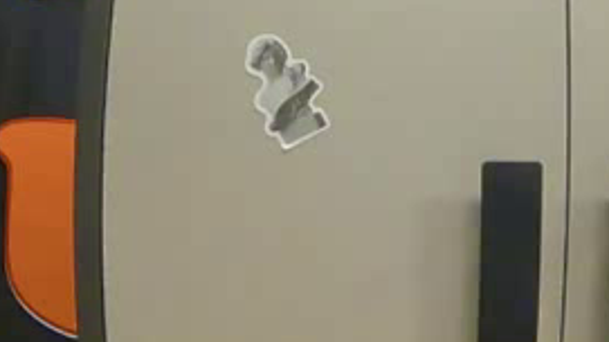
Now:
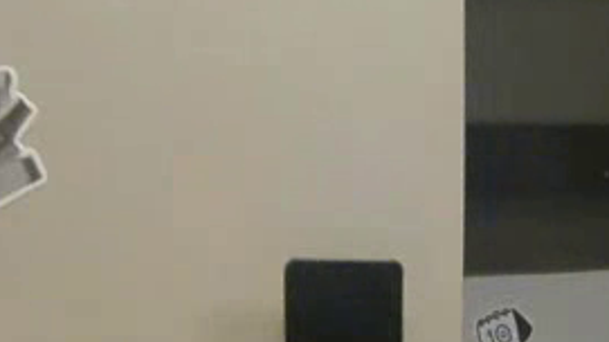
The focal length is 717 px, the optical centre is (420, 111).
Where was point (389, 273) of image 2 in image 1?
[538, 172]
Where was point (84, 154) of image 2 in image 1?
[353, 113]
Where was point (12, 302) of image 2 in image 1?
[302, 203]
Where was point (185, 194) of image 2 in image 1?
[414, 135]
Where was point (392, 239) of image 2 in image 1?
[530, 160]
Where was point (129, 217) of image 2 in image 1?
[381, 149]
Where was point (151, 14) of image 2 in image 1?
[391, 32]
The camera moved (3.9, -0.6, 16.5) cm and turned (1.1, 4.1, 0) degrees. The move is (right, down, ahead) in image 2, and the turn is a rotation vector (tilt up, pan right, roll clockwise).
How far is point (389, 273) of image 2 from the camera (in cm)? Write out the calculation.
Match in image 1: (538, 172)
Lens distortion: too large to triangulate
Depth: about 17.2 cm
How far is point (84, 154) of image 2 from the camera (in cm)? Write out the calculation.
Match in image 1: (353, 113)
Lens distortion: too large to triangulate
Depth: about 19.5 cm
